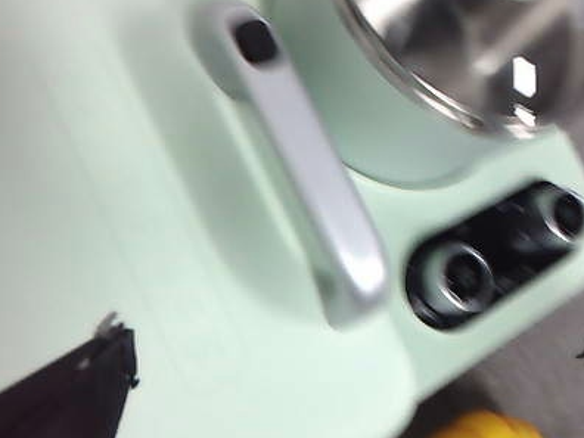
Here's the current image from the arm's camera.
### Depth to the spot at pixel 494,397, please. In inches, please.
16.2 in

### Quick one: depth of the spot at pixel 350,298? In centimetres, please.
27.0 cm

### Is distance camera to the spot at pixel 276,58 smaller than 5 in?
no

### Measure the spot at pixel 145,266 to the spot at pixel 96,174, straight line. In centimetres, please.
4.1 cm

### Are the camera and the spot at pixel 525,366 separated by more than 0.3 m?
yes

